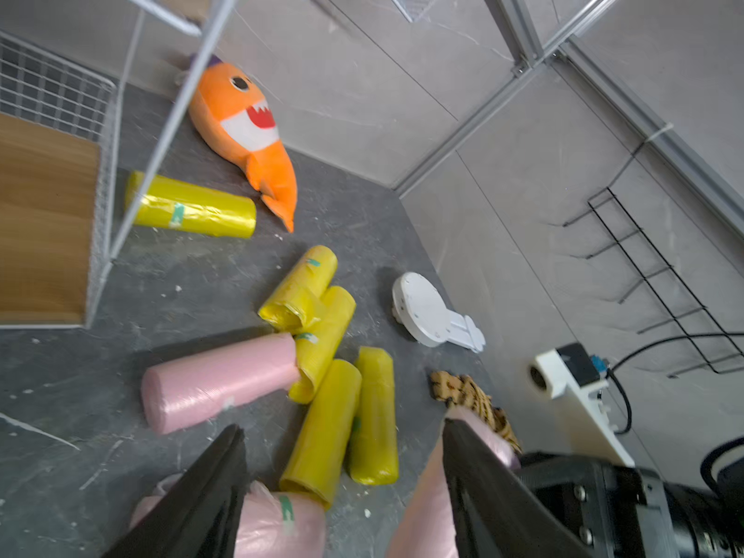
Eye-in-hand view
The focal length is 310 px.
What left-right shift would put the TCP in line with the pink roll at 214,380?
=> Maybe 10.8 centimetres left.
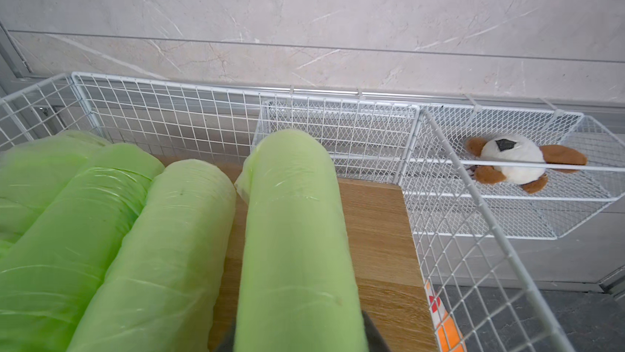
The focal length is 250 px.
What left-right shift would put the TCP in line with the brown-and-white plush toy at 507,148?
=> Maybe 24.3 centimetres right.
